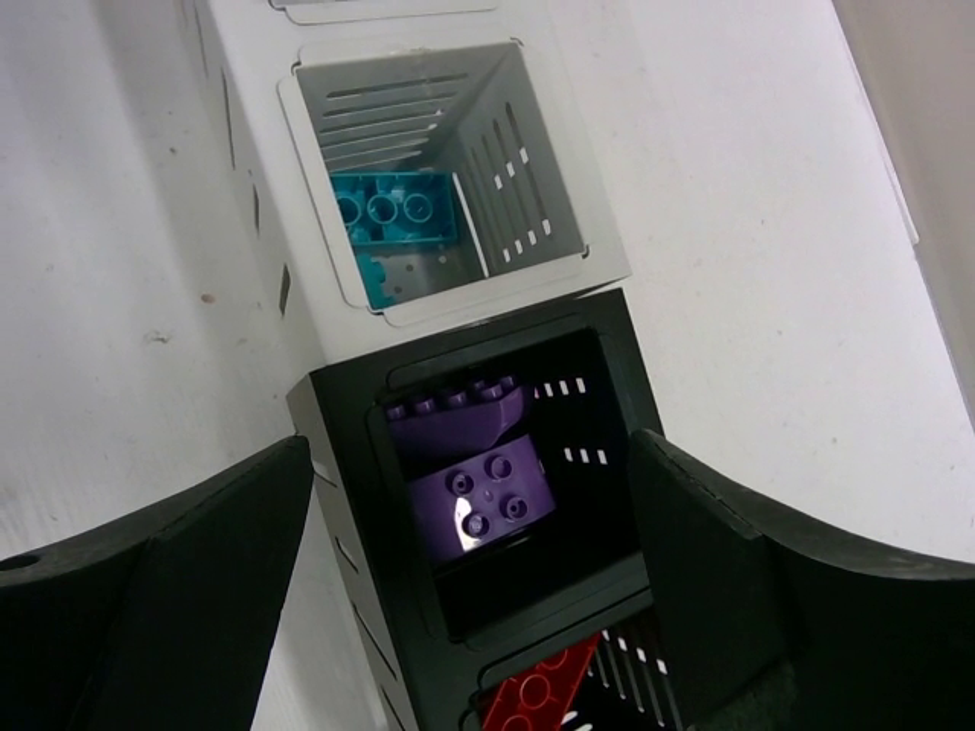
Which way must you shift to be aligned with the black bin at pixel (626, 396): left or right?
right
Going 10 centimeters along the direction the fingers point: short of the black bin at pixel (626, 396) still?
no
